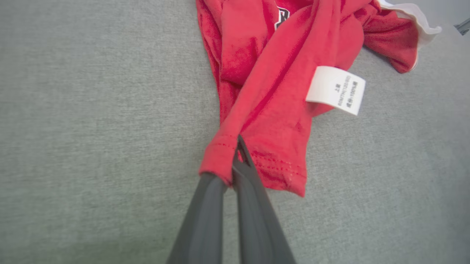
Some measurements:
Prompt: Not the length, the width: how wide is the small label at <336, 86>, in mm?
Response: 32 millimetres.

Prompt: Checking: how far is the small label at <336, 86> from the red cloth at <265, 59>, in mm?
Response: 49 millimetres.

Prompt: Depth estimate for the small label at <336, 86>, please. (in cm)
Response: 11.4 centimetres.

